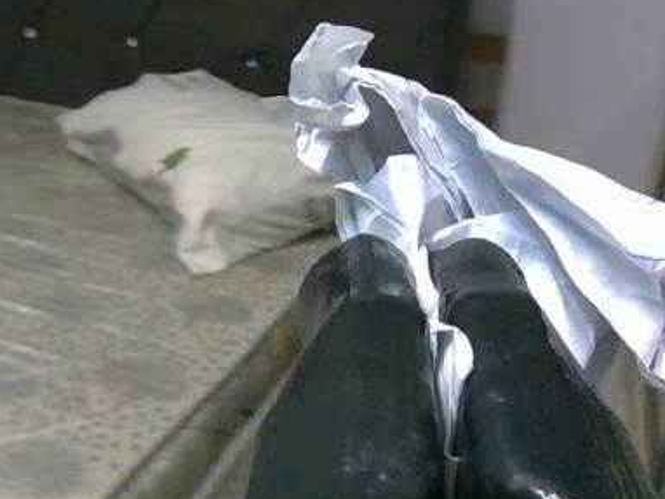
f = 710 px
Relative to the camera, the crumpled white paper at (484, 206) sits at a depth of 118 millimeters.
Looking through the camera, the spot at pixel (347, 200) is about 113 millimeters away.
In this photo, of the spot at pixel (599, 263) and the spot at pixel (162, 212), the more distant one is the spot at pixel (162, 212).
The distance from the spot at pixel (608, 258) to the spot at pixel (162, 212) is 996 millimeters.
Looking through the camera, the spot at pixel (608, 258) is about 107 millimeters away.
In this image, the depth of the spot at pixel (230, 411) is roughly 755 millimeters.
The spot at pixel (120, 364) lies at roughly 770 millimeters from the camera.
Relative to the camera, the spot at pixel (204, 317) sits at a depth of 855 millimeters.
